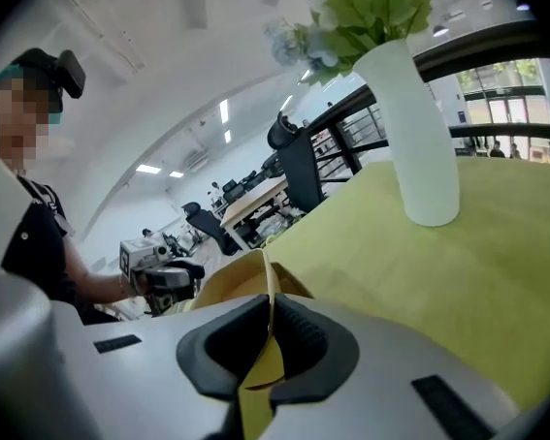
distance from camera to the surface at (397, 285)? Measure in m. 0.136 m
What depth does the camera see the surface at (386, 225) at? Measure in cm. 21.6 cm
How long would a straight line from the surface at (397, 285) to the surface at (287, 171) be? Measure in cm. 100.4 cm
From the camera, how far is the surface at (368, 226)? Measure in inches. 9.6 in
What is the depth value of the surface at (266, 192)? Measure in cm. 128.3 cm
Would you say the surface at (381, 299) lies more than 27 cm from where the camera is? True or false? false
